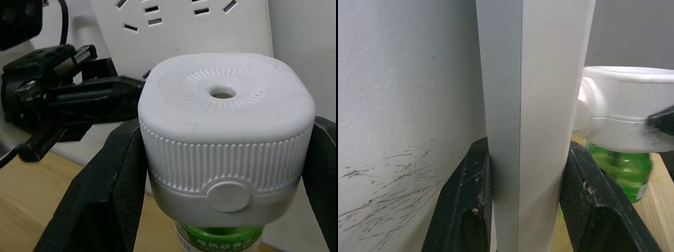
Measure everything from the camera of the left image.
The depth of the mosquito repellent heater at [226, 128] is 6.7 cm.
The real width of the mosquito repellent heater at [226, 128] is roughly 4.9 cm.
